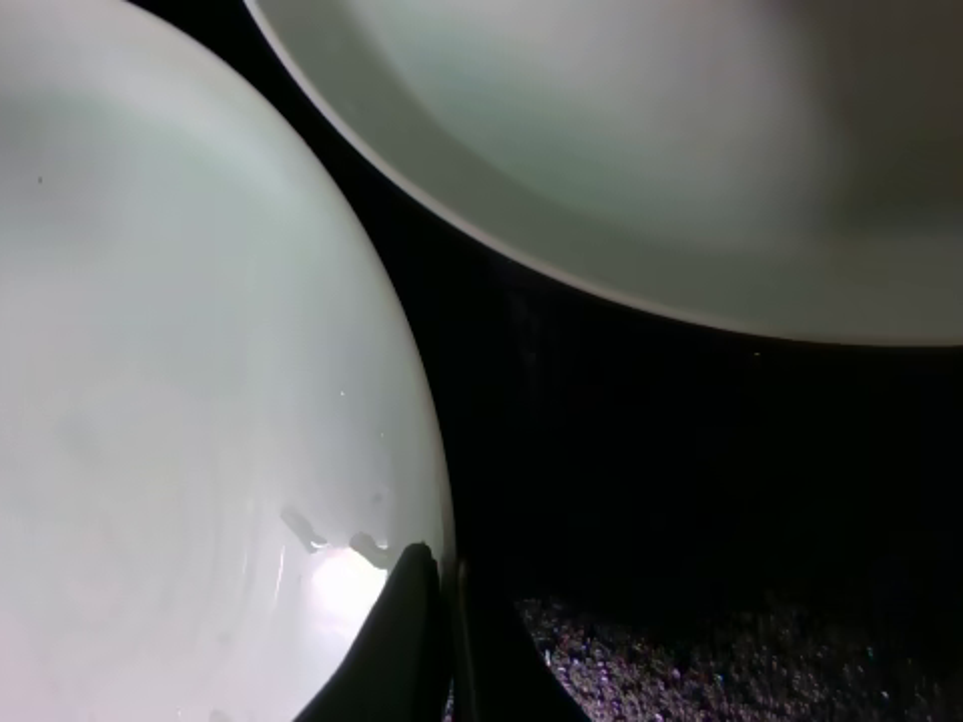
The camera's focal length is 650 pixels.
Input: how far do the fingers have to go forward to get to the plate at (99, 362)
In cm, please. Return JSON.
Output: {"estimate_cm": 3.6}
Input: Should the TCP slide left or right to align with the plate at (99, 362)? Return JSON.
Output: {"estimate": "left"}
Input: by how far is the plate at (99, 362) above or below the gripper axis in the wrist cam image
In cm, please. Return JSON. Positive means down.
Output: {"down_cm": -2.1}
